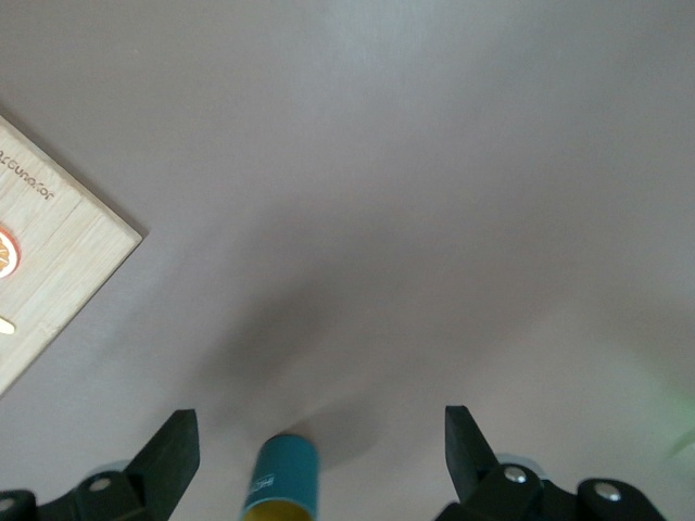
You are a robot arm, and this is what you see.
1. Lateral shift needed to align the end effector with the bamboo cutting board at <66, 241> in inches? Tell me briefly.
About 10.6 inches to the left.
2. What is the depth gap between the gripper fingertips and the bamboo cutting board, along the approach direction only in inches? Tell me briefly.
10.3 inches from the fingertips.
3. To point my fingers straight at the bamboo cutting board, up or down in my image? Tell me briefly.
Up from the camera's view.
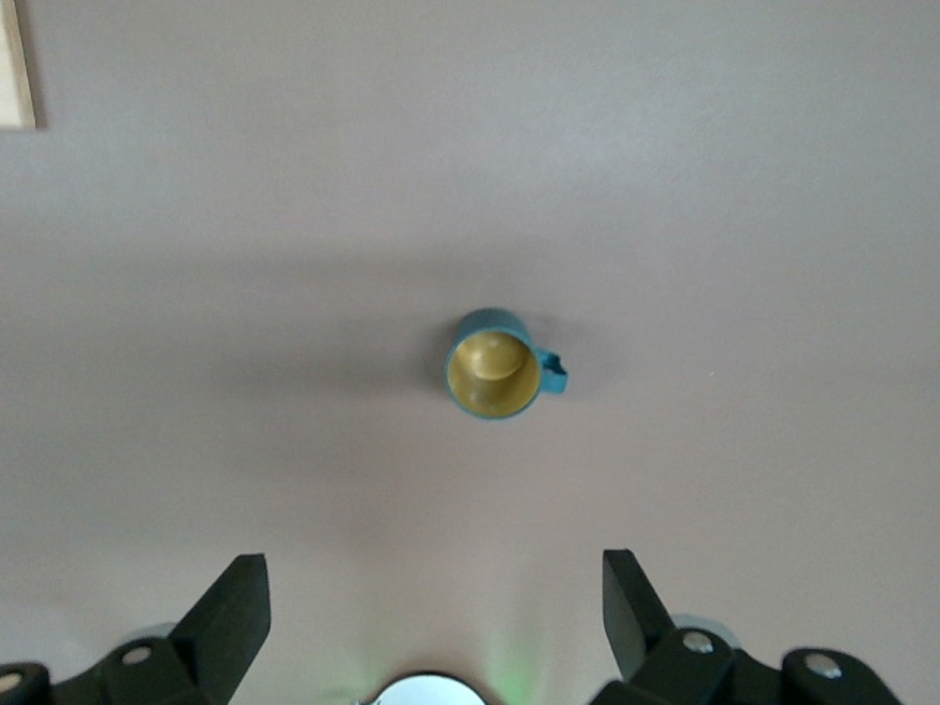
4. Lateral shift needed to align the end effector with the handle in inches? Tell me briefly.
About 3.3 inches to the right.
5. What is the depth gap between the gripper fingertips and the cup at <497, 373>, along the approach direction only in inches? Tell me briefly.
16.2 inches from the fingertips.
